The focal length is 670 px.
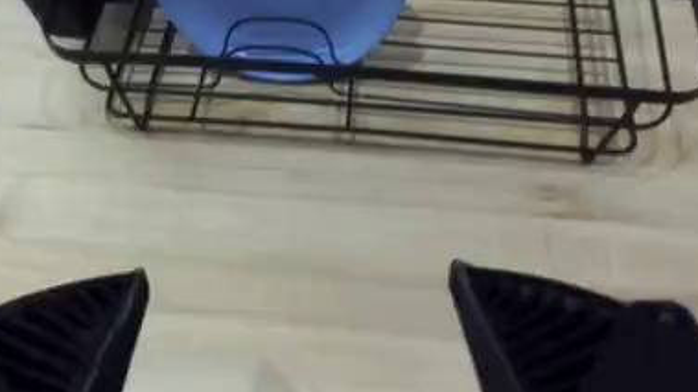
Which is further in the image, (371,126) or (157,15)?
(157,15)

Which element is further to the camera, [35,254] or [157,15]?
[157,15]

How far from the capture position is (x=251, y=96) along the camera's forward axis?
0.506 m

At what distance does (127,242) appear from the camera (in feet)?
1.449

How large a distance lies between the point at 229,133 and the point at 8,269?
0.178 m

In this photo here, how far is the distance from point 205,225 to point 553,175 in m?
0.243

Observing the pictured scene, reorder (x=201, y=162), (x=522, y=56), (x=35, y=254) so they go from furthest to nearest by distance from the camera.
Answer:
(x=522, y=56) > (x=201, y=162) > (x=35, y=254)

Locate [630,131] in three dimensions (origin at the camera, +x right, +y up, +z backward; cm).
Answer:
(19.0, 4.3, -47.7)

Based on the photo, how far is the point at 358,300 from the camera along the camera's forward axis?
0.429m

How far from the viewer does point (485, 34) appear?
0.544 m

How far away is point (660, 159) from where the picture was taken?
49.3 centimetres

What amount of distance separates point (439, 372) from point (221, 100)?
0.251 meters

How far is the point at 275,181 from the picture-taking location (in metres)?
0.470

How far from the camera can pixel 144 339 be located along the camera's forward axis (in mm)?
409

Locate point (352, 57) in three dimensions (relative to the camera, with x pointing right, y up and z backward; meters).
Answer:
(0.002, 0.100, -0.494)

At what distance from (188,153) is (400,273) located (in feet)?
0.569

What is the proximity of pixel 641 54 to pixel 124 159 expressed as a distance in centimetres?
39.9

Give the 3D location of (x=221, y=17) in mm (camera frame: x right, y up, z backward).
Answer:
(-92, 129, -483)

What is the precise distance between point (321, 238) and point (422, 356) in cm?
10.1

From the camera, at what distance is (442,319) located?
0.426 metres

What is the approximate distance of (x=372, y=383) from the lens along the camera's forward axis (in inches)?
15.90

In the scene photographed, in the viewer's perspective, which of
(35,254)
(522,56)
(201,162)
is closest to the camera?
(35,254)

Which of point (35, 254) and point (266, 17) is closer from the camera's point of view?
point (35, 254)
